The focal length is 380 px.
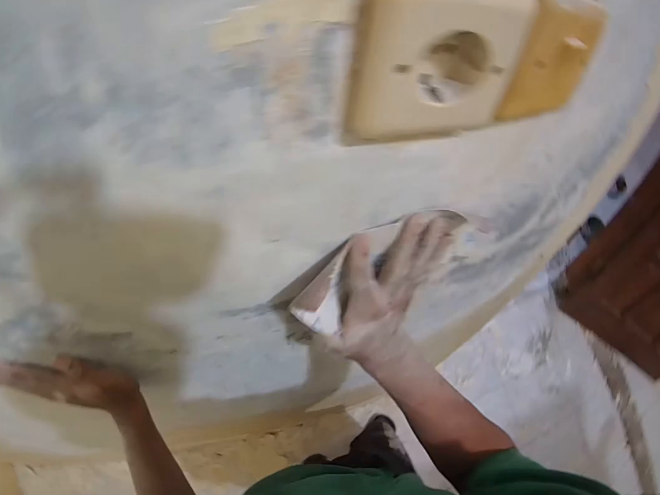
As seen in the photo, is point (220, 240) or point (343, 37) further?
point (220, 240)

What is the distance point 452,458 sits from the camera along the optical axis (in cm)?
36.9

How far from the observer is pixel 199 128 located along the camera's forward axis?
0.466 ft

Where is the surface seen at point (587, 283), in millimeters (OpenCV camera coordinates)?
(1250, 186, 1527)

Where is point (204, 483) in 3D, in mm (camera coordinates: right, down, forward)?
(-445, 941, 1240)

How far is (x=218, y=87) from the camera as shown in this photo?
13.0 centimetres

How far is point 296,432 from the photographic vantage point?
1.362 m

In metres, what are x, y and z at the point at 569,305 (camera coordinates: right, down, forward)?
(1.222, 0.301, 1.647)

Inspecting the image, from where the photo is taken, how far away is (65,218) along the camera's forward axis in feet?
0.489

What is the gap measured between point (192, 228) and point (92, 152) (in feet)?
0.242

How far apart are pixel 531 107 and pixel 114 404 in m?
0.417

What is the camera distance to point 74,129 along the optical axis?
11.5 centimetres

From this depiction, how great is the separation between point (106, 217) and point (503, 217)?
0.331 metres

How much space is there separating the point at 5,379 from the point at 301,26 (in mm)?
410

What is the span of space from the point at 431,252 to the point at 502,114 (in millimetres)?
146

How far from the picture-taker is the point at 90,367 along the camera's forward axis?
0.971 feet

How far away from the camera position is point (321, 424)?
54.90 inches

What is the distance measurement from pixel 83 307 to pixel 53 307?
0.89 inches

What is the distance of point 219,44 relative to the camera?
0.378 ft
